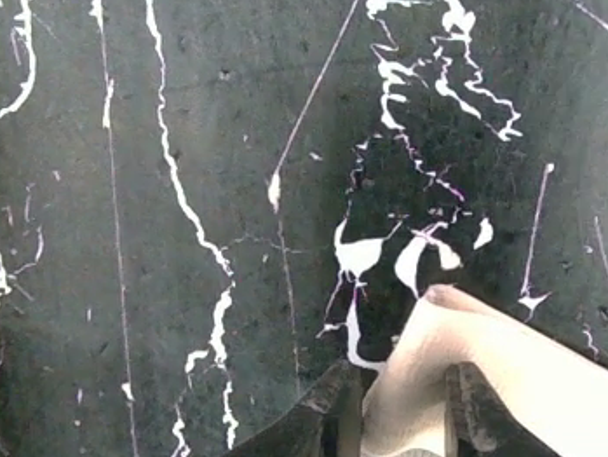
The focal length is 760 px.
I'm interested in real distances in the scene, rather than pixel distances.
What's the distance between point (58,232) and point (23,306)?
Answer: about 0.022 meters
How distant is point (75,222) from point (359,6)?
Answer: about 0.073 meters
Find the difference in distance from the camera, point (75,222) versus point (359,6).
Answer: about 0.035 meters
